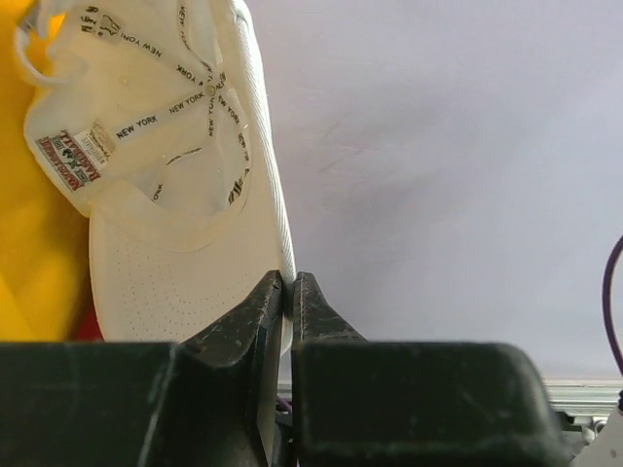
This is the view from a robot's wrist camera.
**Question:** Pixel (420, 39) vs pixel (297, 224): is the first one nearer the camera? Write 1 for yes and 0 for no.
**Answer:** 1

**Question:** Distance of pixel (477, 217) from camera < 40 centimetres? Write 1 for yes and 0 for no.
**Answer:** 0

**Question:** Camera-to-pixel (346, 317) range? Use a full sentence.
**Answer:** The estimated depth of pixel (346, 317) from the camera is 65.5 centimetres.

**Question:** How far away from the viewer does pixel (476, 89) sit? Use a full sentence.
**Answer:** The depth of pixel (476, 89) is 44.6 centimetres.

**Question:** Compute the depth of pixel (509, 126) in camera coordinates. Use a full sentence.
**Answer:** Measured from the camera, pixel (509, 126) is 46.4 centimetres away.

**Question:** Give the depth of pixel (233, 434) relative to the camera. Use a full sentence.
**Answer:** From where the picture was taken, pixel (233, 434) is about 6.0 centimetres away.

